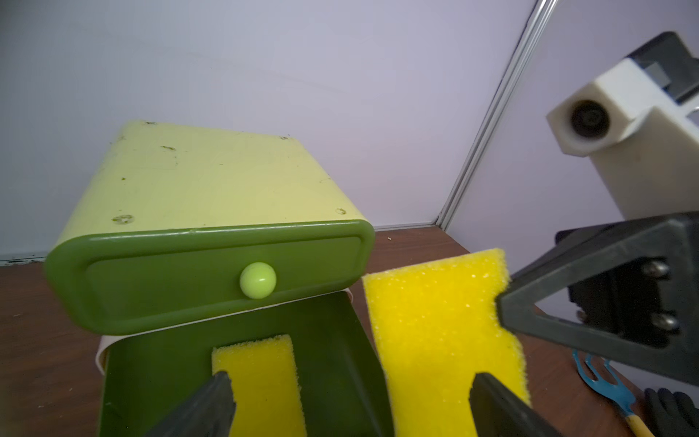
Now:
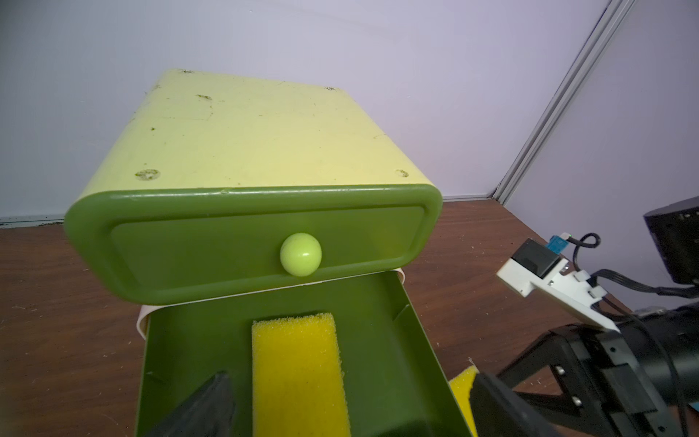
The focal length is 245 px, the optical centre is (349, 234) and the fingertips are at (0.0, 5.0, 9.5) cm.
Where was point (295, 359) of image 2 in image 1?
[254, 379]
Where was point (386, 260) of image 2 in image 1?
[333, 282]
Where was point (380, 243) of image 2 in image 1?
[325, 268]
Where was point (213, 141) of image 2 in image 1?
[180, 189]
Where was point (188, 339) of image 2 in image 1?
[145, 369]
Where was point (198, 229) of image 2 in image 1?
[167, 263]
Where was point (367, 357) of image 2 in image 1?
[320, 372]
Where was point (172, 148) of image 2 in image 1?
[142, 195]
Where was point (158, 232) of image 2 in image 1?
[131, 266]
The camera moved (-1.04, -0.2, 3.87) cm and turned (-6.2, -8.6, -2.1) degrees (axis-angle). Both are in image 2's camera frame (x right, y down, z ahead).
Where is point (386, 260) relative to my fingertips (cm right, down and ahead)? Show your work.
In image 1: (333, 282)
Lens distortion: small
Without the rotation = (333, 282) rotated by (6.2, 8.6, 2.1) degrees = (369, 255)
Shift in x = 369 - 386 = -17 px
Pixels from centre = 369 - 349 = 20 px
Depth = (focal length * move right - pixels from centre * move ahead) / shift = (245 * (-1.04) - 20 * 3.87) / (-17) = (-254.8 - 77.4) / (-17) = -332.2 / (-17) = 19.5 cm
Right of the camera ≈ 3.0 cm
Down from the camera ≈ 1.9 cm
Offset = (right, down, depth) - fingertips = (3.0, 1.9, 19.5) - (0.0, 5.0, 9.5) = (3.0, -3.1, 10.0) cm
Between the fingers? no
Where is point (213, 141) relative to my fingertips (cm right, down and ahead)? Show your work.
In image 1: (180, 189)
Lens distortion: small, but non-square pixels can throw off triangulation
Depth ≈ 15.0 cm
Right of the camera ≈ -8.3 cm
Down from the camera ≈ -5.3 cm
Offset = (right, down, depth) - fingertips = (-8.3, -5.3, 15.0) - (0.0, 5.0, 9.5) = (-8.3, -10.3, 5.5) cm
Between the fingers? no
